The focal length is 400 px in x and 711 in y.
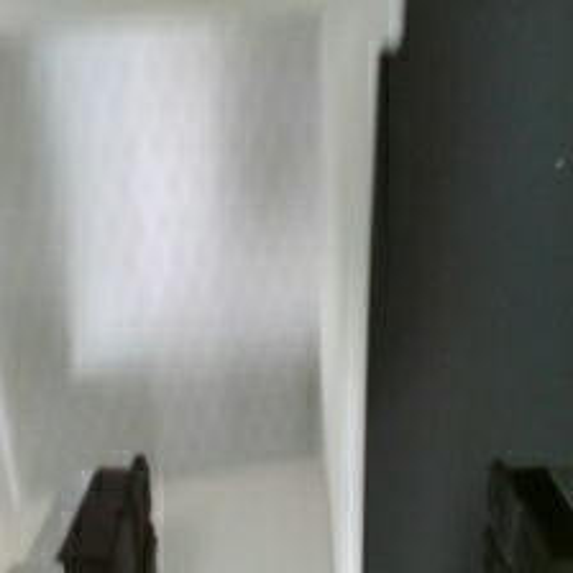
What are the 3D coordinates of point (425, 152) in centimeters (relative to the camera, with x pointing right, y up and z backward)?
(4.0, 2.2, -11.9)

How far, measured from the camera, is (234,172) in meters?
0.116

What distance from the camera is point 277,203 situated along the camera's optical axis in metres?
0.119

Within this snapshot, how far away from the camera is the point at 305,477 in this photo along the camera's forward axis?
138mm

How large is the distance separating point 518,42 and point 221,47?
8.4cm

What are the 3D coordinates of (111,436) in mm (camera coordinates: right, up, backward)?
(-58, -28, -131)

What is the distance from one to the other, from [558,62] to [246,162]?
3.60 inches

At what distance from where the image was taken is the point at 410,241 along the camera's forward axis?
124 mm

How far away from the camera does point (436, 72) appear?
11.5 centimetres

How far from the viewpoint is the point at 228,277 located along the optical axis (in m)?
0.123

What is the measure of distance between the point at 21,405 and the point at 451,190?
0.452 ft

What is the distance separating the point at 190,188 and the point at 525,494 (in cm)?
9.2

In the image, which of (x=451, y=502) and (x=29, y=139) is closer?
(x=29, y=139)

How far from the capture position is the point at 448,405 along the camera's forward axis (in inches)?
5.36

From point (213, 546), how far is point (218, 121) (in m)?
0.078

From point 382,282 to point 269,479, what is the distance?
53 mm

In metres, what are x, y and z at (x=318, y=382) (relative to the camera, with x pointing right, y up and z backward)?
(0.009, -0.018, -0.132)

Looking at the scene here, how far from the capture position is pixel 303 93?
0.113 meters

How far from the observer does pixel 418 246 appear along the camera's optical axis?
4.92 inches
